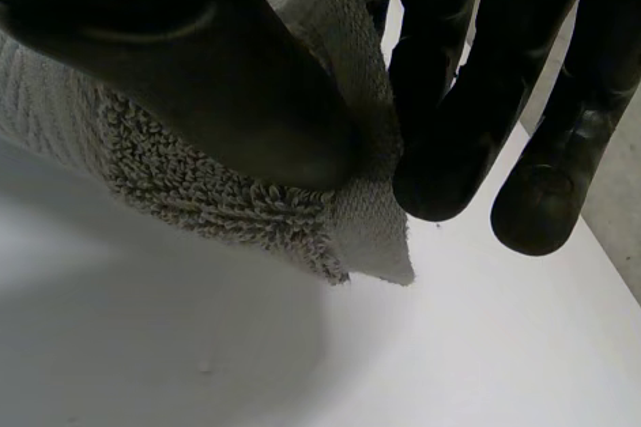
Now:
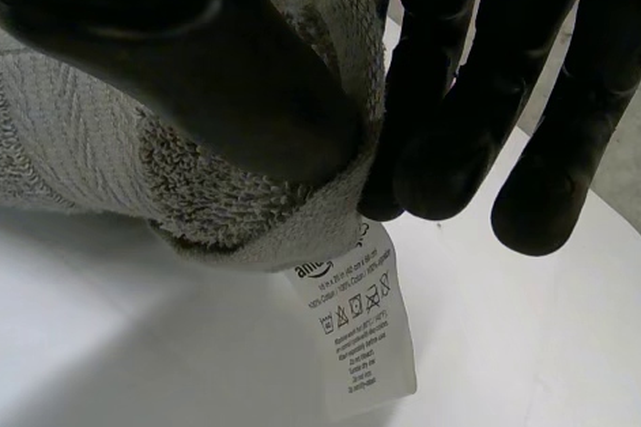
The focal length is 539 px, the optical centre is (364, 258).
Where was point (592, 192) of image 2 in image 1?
out of view
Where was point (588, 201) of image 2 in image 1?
out of view
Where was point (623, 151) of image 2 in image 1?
out of view
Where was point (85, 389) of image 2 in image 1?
out of view
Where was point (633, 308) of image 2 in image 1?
out of view
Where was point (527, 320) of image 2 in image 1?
out of view
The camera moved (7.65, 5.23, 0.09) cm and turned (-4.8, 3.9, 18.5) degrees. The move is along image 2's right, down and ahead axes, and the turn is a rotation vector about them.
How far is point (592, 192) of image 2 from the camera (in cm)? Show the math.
In image 1: out of view, so can't triangulate
Depth by eye: about 63.0 cm
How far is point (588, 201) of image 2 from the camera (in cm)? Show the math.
In image 1: out of view, so can't triangulate
Depth by eye: about 58.8 cm
